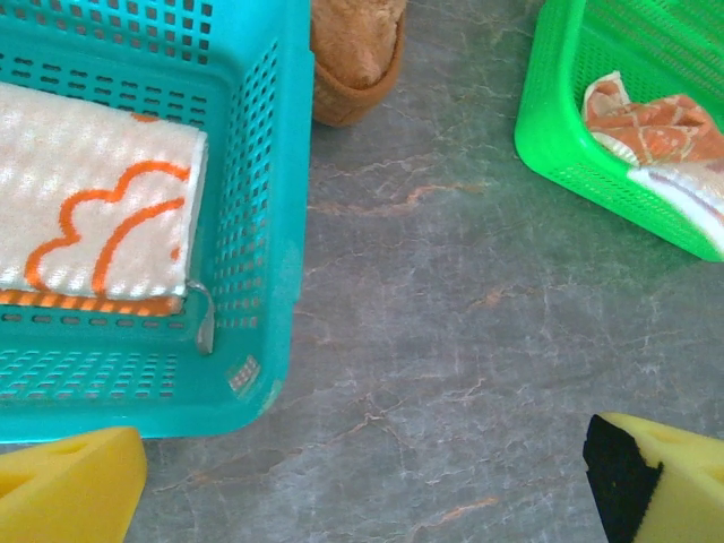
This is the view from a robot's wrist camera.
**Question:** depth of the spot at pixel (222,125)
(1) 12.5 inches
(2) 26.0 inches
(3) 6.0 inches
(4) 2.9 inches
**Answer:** 1

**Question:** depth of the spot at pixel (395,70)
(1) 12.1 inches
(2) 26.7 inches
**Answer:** 1

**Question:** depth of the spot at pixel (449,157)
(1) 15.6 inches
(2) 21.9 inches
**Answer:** 1

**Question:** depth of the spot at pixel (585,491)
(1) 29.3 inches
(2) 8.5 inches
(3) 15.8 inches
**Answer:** 3

